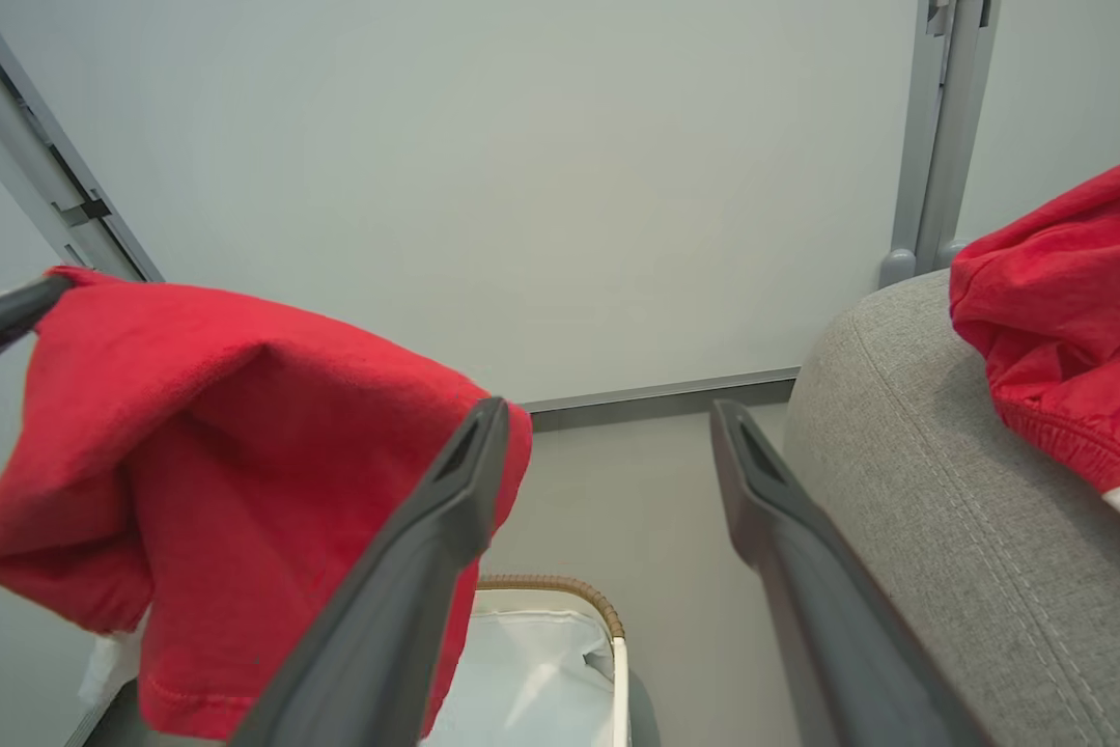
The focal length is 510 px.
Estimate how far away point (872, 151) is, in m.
0.544
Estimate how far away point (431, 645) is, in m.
0.071
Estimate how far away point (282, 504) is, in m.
0.186
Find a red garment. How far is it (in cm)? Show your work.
Pixel: (208, 457)
Endpoints: (56, 612), (289, 306)
Apparent size = √((289 − 56)² + (612 − 306)²) = 385 px
Physical size ≈ 12.3 cm
Distance = focal length × physical size ÷ apparent size = 510 × 12.3 ÷ 385 = 16.3 cm
